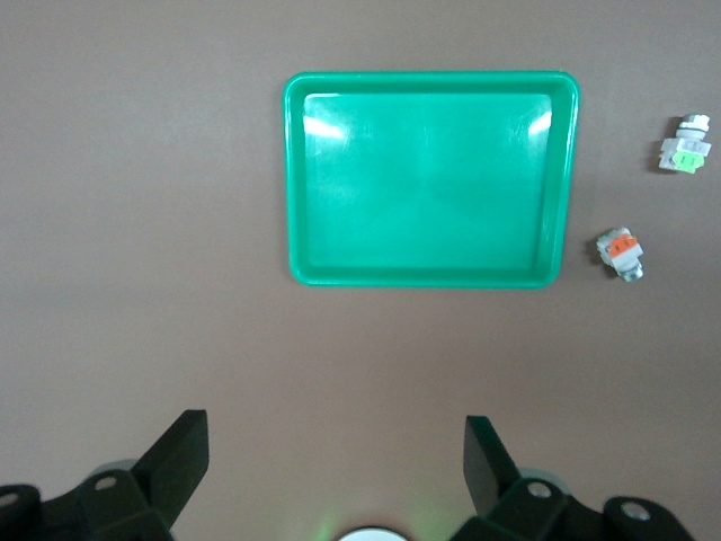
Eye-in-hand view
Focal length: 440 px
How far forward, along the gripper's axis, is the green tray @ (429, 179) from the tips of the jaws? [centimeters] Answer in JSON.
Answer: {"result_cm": 38.8}
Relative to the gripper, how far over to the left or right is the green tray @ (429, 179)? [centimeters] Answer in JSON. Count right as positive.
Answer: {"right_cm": 9.0}
